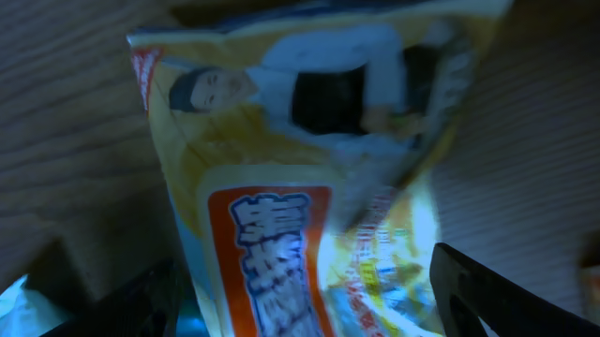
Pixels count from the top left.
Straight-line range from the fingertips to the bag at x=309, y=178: 0.03 m.
